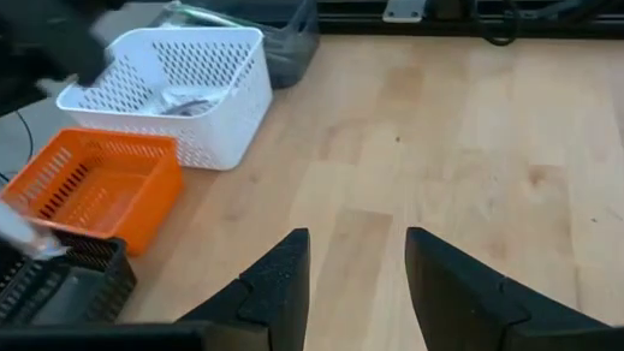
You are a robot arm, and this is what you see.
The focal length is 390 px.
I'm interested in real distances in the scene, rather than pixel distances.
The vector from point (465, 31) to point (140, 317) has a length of 478 mm.
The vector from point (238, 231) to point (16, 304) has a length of 211 mm.
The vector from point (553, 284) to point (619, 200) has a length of 101 mm.
